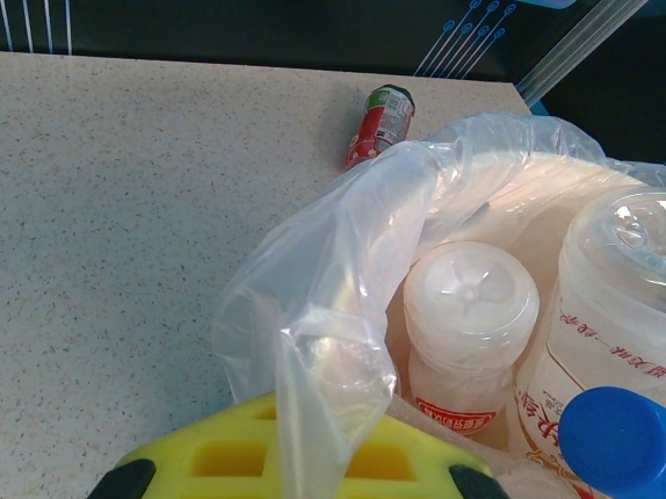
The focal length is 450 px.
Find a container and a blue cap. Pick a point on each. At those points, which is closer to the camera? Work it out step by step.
Container: at (600, 337), depth ≈ 15.1 cm
Blue cap: at (613, 428), depth ≈ 12.6 cm
Depths: 12.6 < 15.1
Closer: blue cap
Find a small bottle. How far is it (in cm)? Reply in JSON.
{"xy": [471, 298], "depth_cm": 14.9}
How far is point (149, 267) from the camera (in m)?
0.406
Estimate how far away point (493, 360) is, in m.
0.150
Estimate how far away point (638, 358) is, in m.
0.146
